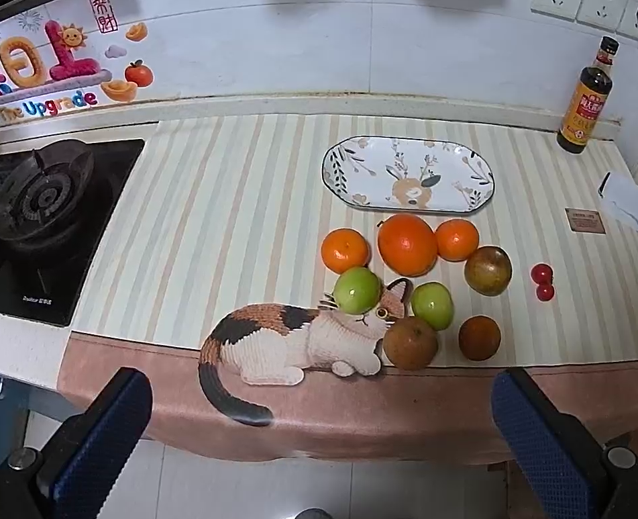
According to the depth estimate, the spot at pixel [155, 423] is 50.9 centimeters from the camera.
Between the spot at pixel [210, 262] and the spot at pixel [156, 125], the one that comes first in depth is the spot at pixel [210, 262].
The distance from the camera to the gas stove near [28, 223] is 62.4 centimeters.
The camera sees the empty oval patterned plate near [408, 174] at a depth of 65.4 centimeters.
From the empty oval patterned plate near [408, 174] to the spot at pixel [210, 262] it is 34.3 centimeters.
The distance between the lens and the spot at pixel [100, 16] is 57.7 centimeters.
